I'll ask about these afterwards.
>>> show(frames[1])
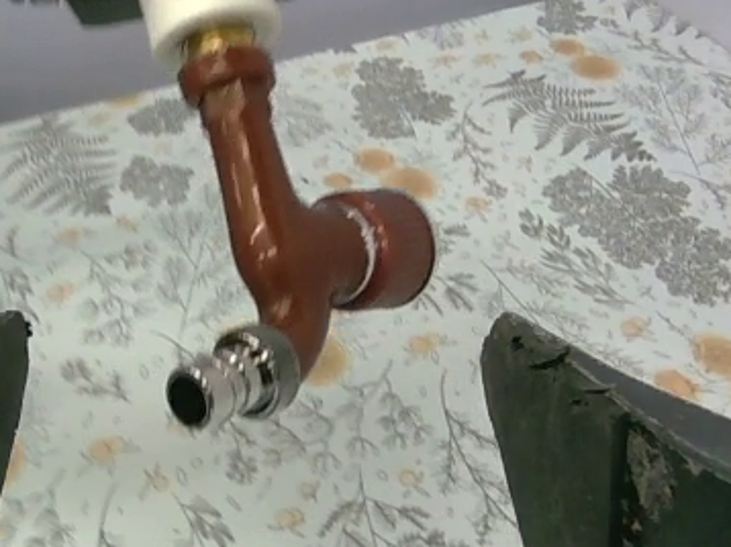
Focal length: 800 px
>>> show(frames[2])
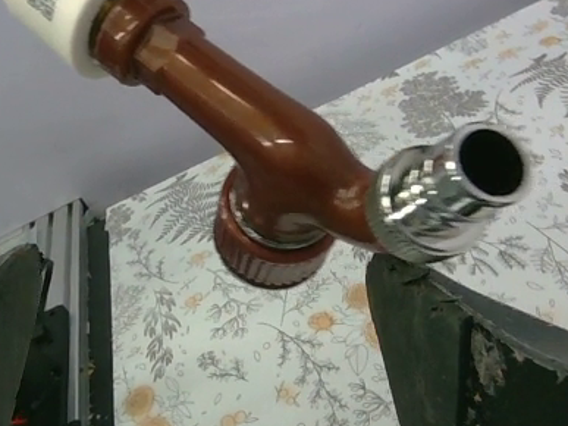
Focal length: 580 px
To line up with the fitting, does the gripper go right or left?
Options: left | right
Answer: right
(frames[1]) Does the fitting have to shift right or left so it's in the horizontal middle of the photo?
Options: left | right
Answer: right
